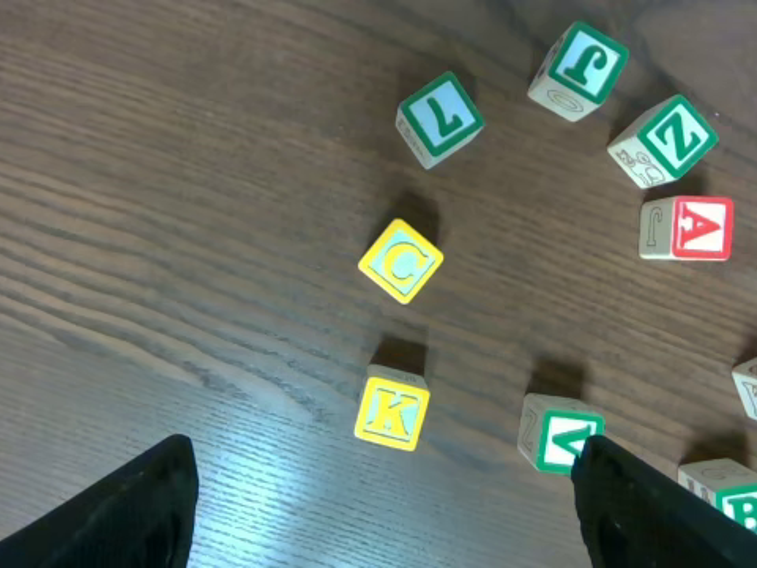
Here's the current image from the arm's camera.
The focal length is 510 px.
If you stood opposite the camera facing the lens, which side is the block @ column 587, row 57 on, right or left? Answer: left
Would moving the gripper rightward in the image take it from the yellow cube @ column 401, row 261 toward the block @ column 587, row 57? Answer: yes
